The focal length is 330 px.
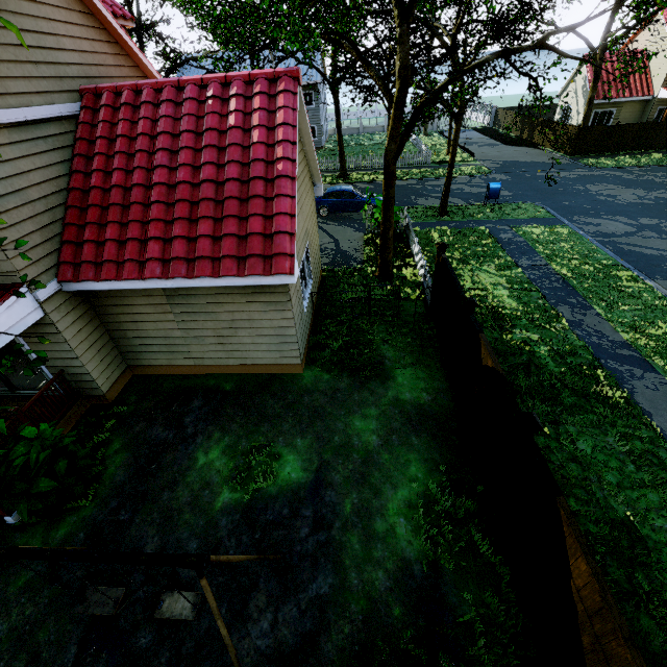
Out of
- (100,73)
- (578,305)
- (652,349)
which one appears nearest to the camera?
(100,73)

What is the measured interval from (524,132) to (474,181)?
63.4 ft

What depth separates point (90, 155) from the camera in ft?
25.3

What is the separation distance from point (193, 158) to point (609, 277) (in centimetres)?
1445

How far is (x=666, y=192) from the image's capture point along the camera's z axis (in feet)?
64.7

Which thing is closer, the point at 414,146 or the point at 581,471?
the point at 581,471

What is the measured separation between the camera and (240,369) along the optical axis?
30.6 feet

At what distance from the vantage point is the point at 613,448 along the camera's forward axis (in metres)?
6.89

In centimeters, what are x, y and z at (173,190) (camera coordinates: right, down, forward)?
(-355, -318, 739)

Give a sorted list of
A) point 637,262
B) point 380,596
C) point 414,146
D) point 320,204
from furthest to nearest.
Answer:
1. point 414,146
2. point 320,204
3. point 637,262
4. point 380,596

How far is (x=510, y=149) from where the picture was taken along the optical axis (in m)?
32.6

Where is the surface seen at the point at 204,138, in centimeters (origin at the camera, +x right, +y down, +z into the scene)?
(-287, -436, 743)

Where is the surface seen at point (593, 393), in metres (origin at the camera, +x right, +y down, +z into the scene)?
(6.32, 1.46, 8.10)

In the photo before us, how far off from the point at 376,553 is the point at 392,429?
2.50m

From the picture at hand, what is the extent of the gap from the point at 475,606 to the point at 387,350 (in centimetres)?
597

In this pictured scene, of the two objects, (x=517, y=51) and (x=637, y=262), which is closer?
(x=517, y=51)

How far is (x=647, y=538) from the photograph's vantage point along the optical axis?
5.59m

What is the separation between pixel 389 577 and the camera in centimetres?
527

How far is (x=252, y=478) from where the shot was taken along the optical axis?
6.87m

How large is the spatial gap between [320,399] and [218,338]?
3.09 m

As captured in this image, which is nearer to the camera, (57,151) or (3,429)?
(3,429)

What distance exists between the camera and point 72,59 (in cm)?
780

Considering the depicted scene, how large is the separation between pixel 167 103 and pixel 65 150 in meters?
2.54
